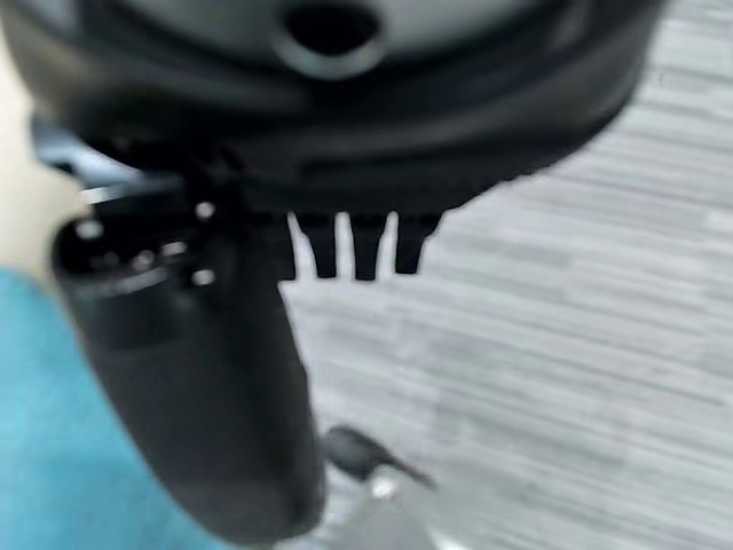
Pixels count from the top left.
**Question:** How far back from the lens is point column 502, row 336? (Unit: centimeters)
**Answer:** 60

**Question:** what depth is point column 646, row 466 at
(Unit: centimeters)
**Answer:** 52

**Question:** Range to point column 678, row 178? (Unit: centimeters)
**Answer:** 63

